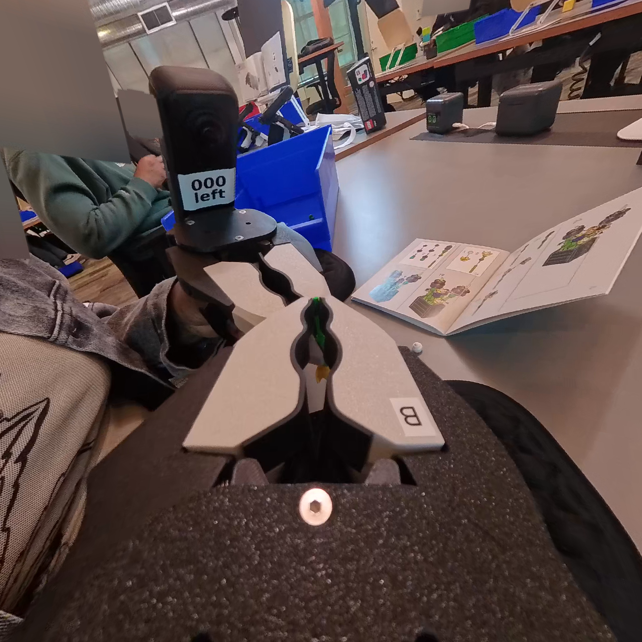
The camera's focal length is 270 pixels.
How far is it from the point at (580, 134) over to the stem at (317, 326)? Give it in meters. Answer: About 0.527 m apart.
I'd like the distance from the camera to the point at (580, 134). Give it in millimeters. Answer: Approximately 386 mm.
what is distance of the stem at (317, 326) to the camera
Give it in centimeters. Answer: It's about 13.2 cm away.
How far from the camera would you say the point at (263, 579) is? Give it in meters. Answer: Roughly 0.042 m from the viewpoint.
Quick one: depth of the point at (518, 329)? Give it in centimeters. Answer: Roughly 19.7 cm.
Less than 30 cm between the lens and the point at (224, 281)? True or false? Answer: True.
